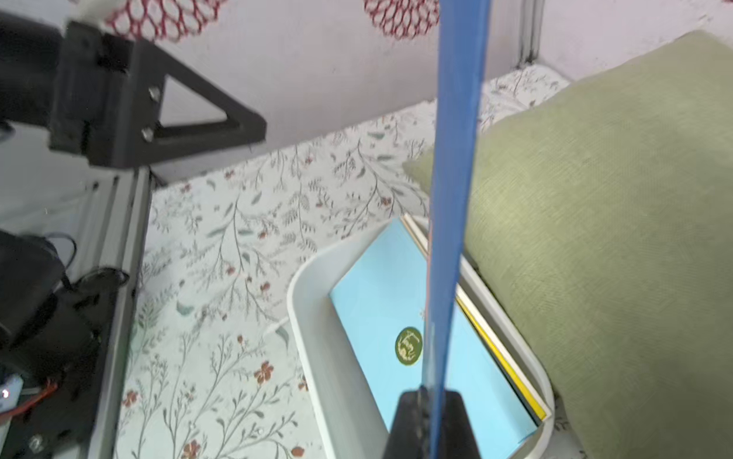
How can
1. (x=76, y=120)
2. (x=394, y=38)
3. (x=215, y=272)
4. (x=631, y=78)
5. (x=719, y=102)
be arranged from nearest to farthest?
(x=76, y=120) < (x=719, y=102) < (x=631, y=78) < (x=215, y=272) < (x=394, y=38)

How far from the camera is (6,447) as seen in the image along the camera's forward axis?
42.4 cm

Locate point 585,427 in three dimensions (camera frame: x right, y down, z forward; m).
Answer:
(0.144, 0.120, 0.247)

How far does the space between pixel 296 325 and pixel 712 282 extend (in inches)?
12.47

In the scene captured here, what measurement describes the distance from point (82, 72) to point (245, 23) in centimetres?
45.5

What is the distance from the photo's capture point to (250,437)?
15.08 inches

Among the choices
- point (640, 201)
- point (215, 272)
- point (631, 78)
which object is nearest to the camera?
point (640, 201)

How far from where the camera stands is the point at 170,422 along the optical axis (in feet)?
1.35

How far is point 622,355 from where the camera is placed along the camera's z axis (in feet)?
0.77

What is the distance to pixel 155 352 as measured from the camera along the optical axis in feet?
1.52

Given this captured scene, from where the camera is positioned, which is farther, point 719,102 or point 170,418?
point 170,418

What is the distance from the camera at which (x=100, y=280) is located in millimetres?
532

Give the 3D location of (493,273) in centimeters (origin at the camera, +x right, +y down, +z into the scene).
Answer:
(11.3, 3.5, 33.5)

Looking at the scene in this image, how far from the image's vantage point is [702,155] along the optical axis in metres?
0.28

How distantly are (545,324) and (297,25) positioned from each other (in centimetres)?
56.1

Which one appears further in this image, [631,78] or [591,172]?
[631,78]

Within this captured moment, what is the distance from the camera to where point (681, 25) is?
1.436 ft

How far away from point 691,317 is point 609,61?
0.50 metres

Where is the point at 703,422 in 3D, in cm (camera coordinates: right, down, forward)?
(19.2, 10.2, 20.4)

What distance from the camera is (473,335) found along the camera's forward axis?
31.3 cm

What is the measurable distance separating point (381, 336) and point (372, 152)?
12.49 inches

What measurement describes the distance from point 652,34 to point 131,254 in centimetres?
76.5
